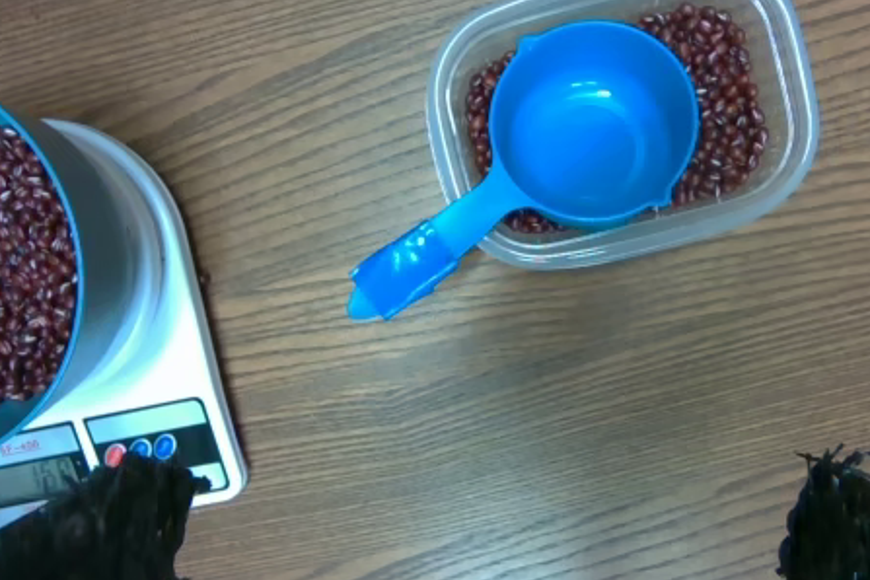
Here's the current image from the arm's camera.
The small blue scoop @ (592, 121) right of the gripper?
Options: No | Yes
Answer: Yes
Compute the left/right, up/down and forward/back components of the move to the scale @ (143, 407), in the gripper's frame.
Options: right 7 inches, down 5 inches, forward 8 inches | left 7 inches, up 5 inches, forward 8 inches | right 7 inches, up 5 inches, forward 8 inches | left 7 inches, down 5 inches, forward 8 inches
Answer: left 7 inches, down 5 inches, forward 8 inches
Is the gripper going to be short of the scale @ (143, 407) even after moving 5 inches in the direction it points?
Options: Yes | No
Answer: Yes
